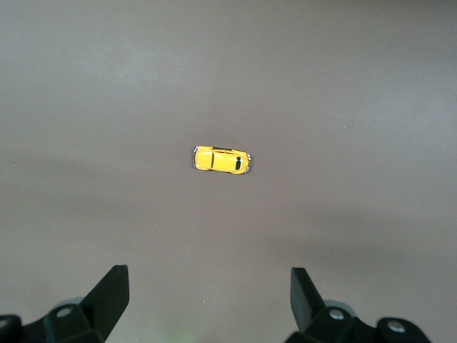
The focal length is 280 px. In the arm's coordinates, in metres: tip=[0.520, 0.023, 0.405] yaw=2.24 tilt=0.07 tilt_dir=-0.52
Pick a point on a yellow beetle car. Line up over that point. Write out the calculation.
Yellow beetle car: at (223, 160)
Where the gripper would land: (236, 174)
Gap right in the picture ≈ -0.024 m
Gap up in the picture ≈ 0.031 m
Picture right, in the arm's axes = (cos(yaw), sin(yaw)) = (cos(2.24), sin(2.24)) = (-0.620, 0.784)
Picture up, in the arm's axes = (-sin(yaw), cos(yaw)) = (-0.784, -0.620)
Move = gap right × picture right + gap up × picture up = -0.024 × (-0.620, 0.784) + 0.031 × (-0.784, -0.620) = (-0.009, -0.038) m
Goal = tip + move = (0.520, 0.023) + (-0.009, -0.038) = (0.511, -0.015) m
Distance to move = √((-0.009)² + (-0.038)²) = 0.039 m
Lined up before moving (within 0.02 m)? 0.039 ≥ 0.02, so no
